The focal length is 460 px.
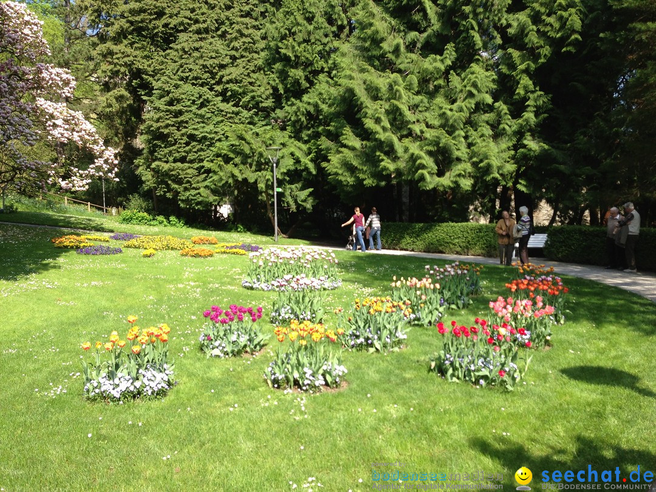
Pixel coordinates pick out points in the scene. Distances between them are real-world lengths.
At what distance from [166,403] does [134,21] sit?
31359 millimetres

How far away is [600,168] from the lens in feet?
56.1

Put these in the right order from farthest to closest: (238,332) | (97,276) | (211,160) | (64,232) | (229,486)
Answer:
(211,160) → (64,232) → (97,276) → (238,332) → (229,486)

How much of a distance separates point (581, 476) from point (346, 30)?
1016 inches

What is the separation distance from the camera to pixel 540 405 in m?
4.68

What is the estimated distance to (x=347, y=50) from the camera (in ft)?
72.5

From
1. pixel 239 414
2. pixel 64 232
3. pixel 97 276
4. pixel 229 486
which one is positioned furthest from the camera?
pixel 64 232

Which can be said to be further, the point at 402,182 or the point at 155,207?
the point at 155,207

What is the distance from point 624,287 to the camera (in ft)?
35.0

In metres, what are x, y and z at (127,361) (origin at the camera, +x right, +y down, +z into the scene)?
(-2.14, 1.24, 4.89)

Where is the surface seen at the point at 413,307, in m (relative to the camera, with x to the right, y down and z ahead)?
(1.44, 1.04, 7.71)

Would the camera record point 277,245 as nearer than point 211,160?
Yes

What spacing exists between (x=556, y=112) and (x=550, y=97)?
0.97 metres

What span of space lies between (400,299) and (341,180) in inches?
526

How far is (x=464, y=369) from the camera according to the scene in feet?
17.2

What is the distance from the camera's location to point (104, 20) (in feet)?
105

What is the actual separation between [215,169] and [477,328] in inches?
895

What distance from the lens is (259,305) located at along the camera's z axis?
348 inches

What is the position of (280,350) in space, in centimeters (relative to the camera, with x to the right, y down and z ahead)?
(-54, 119, 520)

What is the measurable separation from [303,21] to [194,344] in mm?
22454

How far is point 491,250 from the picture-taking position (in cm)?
1714

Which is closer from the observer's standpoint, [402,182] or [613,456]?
[613,456]

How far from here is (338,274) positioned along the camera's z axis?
11922mm
